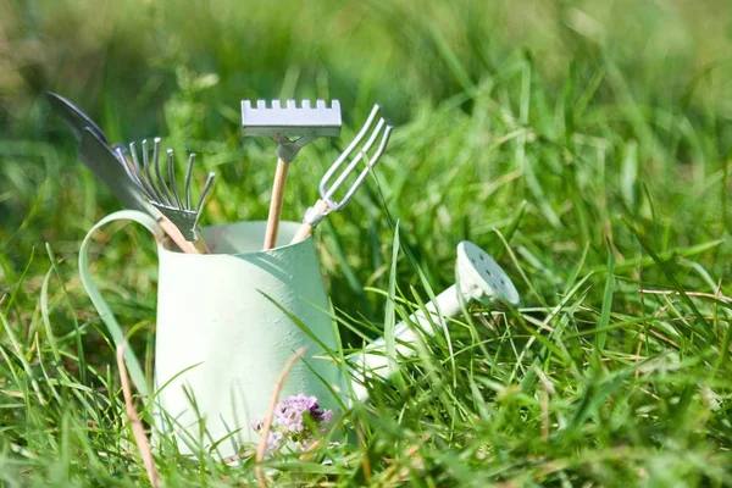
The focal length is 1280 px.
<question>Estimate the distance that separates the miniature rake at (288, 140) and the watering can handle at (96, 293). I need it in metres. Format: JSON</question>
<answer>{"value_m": 0.111}</answer>
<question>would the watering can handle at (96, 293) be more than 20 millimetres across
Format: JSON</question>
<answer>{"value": true}</answer>
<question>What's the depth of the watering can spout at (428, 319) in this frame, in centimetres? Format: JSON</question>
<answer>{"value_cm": 58.6}</answer>
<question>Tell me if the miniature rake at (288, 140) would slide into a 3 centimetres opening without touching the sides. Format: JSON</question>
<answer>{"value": false}</answer>
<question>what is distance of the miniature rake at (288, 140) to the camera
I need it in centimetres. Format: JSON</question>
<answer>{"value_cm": 57.5}</answer>
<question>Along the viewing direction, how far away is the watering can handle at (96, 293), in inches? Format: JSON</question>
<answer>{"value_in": 22.8}</answer>
